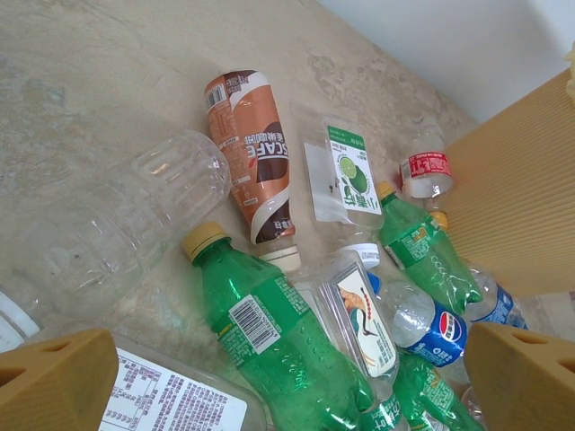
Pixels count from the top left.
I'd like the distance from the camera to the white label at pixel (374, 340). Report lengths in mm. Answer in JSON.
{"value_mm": 252}
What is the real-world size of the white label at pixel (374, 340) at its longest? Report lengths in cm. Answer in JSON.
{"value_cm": 7.5}
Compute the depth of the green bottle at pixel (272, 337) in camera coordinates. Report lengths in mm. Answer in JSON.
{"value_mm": 204}
